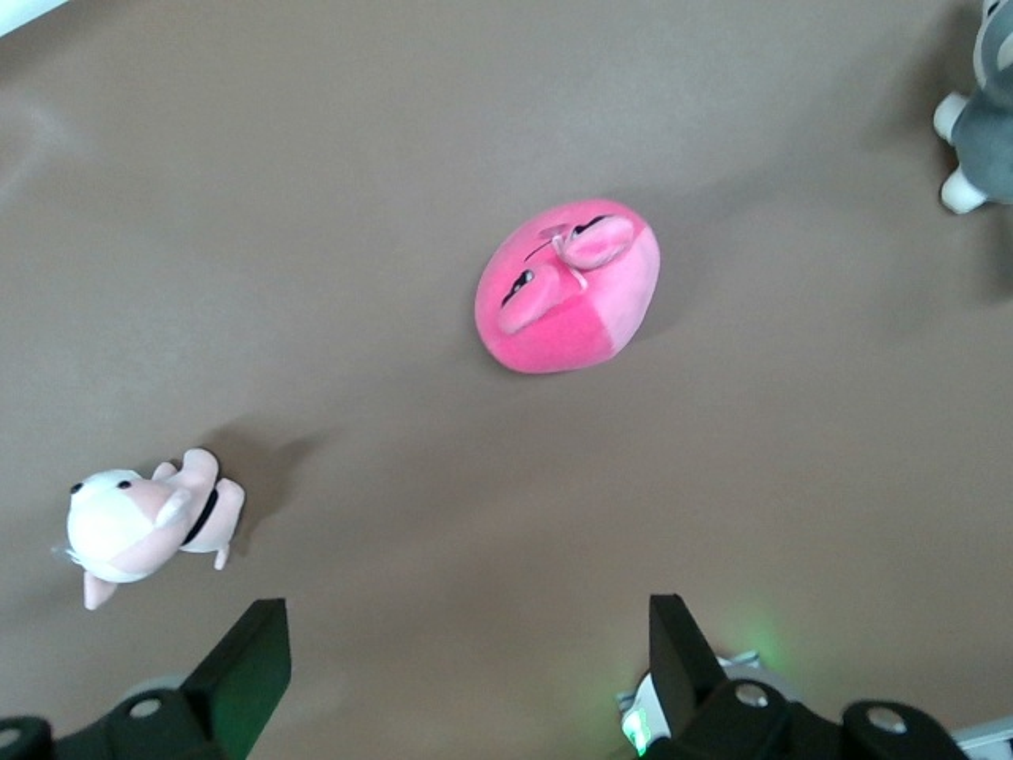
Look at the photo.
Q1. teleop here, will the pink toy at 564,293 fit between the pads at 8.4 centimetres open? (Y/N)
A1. N

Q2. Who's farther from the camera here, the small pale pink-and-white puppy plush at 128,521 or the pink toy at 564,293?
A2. the small pale pink-and-white puppy plush

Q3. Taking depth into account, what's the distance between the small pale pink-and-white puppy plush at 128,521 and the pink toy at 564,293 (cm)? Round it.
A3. About 48 centimetres.

